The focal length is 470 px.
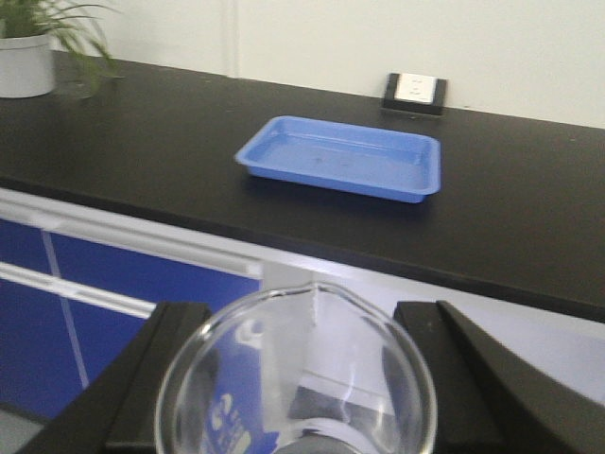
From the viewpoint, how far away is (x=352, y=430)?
0.360 ft

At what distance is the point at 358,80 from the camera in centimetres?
124.0

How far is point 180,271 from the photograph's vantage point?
74.2 centimetres

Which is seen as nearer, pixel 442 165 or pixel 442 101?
pixel 442 165

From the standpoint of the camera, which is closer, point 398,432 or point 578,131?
point 398,432

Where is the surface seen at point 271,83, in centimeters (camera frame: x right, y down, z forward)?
(-8.5, -35.3, 128.9)

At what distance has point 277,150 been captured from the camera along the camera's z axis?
0.888 m

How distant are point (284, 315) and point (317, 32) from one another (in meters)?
1.205

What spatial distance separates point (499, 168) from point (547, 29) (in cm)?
42.4

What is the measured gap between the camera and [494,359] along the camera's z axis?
0.090 m

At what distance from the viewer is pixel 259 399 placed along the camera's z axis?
0.376 ft

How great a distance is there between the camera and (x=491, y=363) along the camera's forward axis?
0.089 metres

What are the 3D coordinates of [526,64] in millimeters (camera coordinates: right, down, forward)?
(524, -346, 1109)

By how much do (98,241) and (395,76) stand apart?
811mm

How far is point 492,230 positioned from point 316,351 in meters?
0.633

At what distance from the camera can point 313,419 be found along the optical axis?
11.2cm

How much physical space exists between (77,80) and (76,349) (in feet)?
2.277

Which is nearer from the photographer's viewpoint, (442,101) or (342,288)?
(342,288)

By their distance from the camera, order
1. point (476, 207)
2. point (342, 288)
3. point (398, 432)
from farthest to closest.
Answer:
point (476, 207) > point (342, 288) > point (398, 432)

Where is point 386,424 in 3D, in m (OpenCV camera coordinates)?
(0.018, 0.046, 0.103)

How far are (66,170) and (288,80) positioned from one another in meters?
0.697

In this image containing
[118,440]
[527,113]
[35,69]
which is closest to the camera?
[118,440]

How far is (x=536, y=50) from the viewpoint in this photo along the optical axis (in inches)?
42.92
